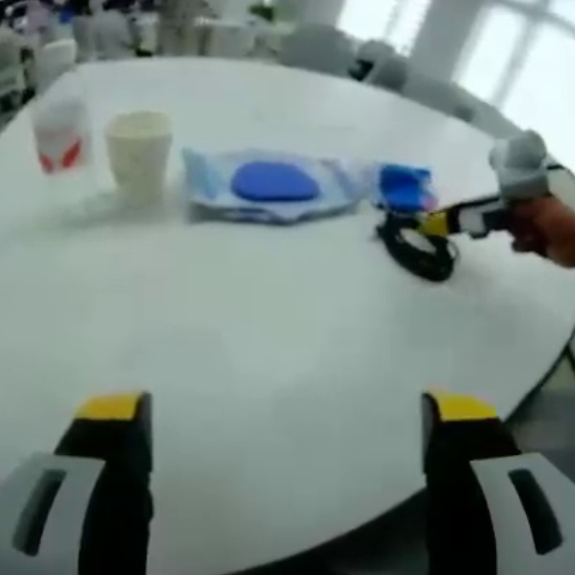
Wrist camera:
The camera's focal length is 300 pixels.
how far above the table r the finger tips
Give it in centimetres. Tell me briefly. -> I'd estimate 7.4 cm.
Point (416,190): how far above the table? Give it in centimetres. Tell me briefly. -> It's 1.8 cm up.
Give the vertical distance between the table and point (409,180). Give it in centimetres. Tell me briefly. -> It's 2.9 cm up.
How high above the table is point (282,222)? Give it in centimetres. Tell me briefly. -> Its height is 0.0 cm.
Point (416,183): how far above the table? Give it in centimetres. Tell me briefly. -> It's 2.6 cm up.
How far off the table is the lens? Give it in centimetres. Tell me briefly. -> It's 19.8 cm up.
